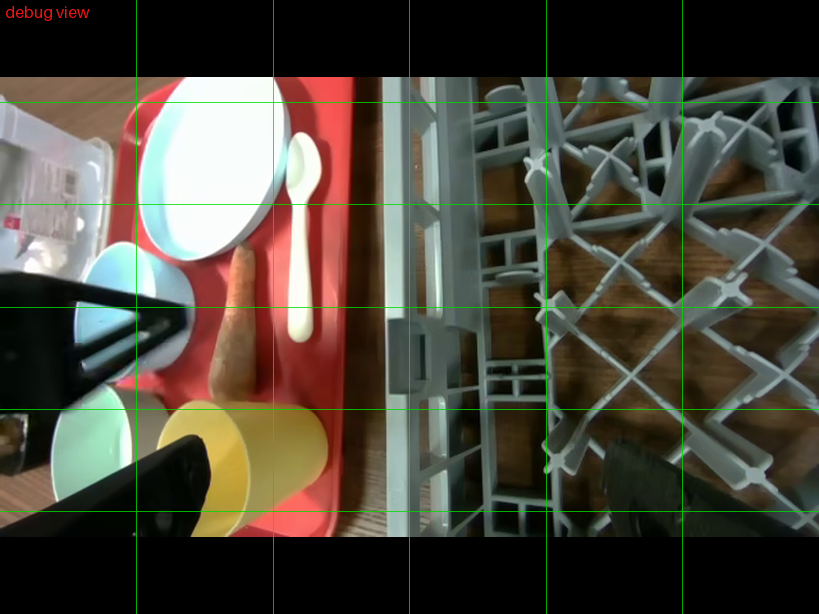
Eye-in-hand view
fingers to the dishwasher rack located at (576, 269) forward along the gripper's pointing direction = 14.5 centimeters.
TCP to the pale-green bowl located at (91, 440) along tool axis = 21.7 centimeters.
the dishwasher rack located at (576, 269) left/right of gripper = Right.
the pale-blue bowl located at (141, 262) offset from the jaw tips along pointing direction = 26.0 centimeters.
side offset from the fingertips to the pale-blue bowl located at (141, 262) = 22.6 centimeters to the left.
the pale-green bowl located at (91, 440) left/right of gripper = Left.
